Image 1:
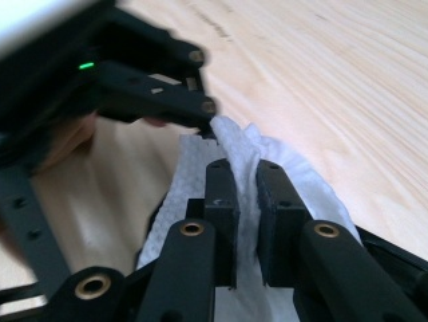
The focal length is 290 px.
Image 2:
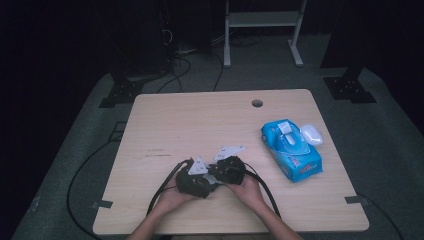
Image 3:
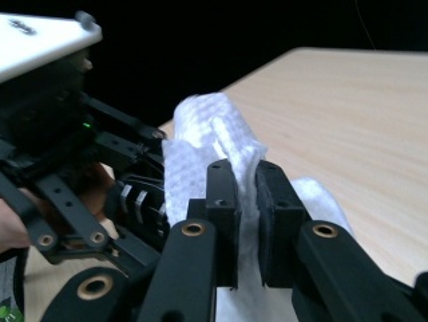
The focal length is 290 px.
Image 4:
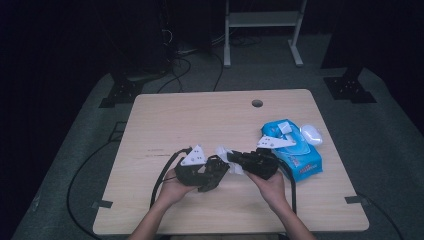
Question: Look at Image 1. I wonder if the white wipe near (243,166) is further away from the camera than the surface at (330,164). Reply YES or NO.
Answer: NO

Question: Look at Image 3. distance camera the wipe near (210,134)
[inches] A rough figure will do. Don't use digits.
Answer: Five inches

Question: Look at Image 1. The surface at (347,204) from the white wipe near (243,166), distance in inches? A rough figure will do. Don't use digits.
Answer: Three inches

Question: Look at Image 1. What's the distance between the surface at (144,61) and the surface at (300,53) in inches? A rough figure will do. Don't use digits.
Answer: Six inches

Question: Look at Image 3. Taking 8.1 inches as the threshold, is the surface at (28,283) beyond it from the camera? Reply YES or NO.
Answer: YES

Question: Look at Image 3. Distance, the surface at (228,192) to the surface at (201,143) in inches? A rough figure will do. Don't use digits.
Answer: Two inches

